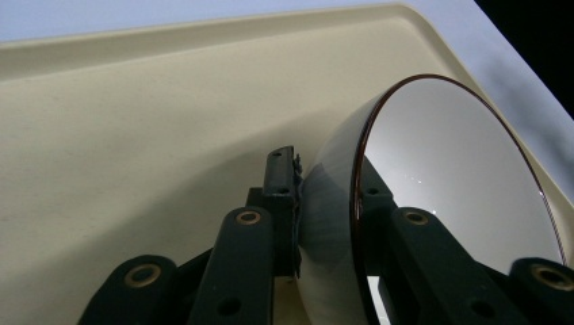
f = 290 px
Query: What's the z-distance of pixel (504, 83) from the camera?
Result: The distance between the lens and pixel (504, 83) is 0.340 m.
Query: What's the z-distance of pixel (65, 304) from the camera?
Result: The distance between the lens and pixel (65, 304) is 0.095 m.
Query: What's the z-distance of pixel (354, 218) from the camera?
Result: The distance between the lens and pixel (354, 218) is 0.074 m.
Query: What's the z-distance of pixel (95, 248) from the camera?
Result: The distance between the lens and pixel (95, 248) is 0.104 m.
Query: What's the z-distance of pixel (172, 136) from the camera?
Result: The distance between the lens and pixel (172, 136) is 0.133 m.
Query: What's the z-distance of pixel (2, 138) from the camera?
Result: The distance between the lens and pixel (2, 138) is 0.104 m.
